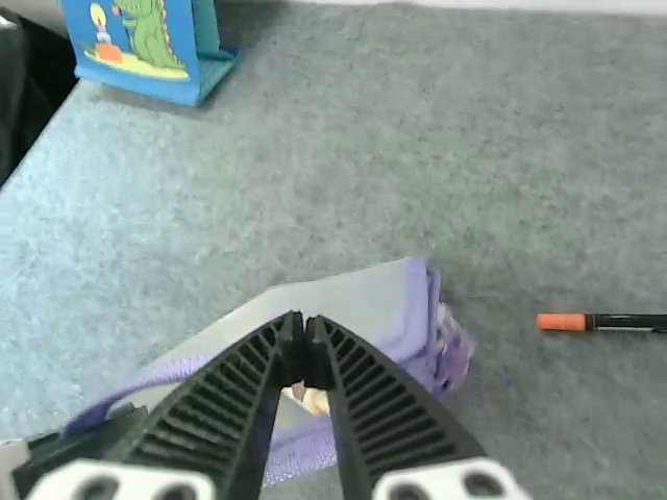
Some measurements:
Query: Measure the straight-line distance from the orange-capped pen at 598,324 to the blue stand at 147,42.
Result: About 0.469 m.
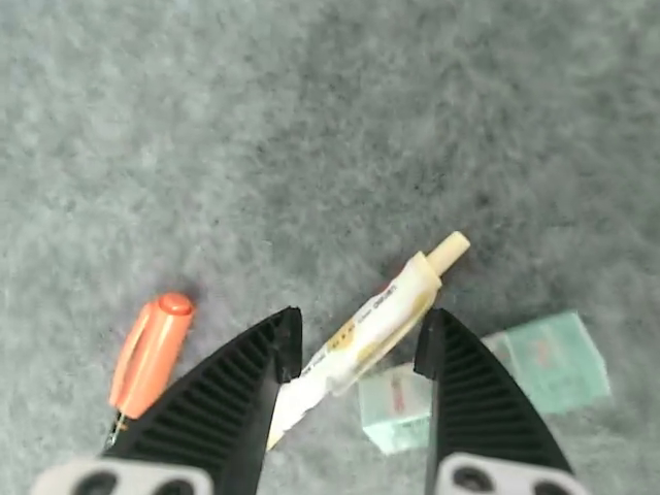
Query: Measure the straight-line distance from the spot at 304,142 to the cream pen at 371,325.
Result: About 0.053 m.
